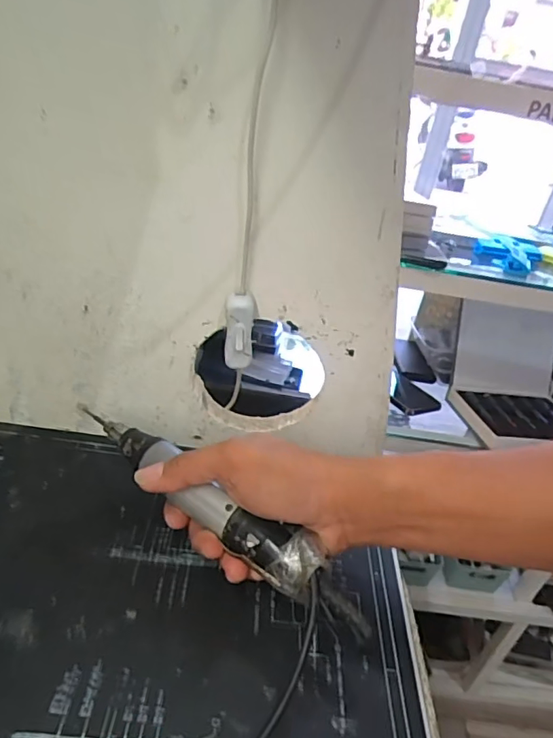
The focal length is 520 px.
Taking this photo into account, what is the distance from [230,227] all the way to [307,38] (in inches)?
4.37

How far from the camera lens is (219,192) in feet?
1.047

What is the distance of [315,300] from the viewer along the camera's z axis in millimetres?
360

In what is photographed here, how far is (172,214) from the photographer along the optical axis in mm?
329

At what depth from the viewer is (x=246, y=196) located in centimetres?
32.0

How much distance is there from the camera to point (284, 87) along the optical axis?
11.29 inches

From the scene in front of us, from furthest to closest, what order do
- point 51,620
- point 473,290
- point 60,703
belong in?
point 473,290 → point 51,620 → point 60,703

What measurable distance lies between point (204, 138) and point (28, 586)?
28.8 centimetres

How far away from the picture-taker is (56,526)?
35.5 centimetres

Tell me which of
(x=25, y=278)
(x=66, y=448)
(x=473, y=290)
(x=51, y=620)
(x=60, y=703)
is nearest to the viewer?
(x=60, y=703)

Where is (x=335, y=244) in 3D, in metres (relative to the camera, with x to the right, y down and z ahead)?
(0.038, -0.080, 0.337)

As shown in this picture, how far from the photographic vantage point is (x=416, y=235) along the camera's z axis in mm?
749

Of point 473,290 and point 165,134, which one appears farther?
point 473,290

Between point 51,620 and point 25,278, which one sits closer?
point 51,620

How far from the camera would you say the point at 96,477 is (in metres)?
0.392

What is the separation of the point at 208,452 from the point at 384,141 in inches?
8.37

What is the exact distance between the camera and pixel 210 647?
30.6 centimetres

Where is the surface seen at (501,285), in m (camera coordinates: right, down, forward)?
(0.266, -0.099, 0.619)

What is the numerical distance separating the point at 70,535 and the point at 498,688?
1085 mm

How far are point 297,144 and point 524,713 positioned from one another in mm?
1223

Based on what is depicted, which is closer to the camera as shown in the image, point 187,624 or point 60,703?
point 60,703

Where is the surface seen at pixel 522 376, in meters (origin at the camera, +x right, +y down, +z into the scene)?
(0.422, 0.012, 0.893)

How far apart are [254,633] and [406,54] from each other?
1.119 ft
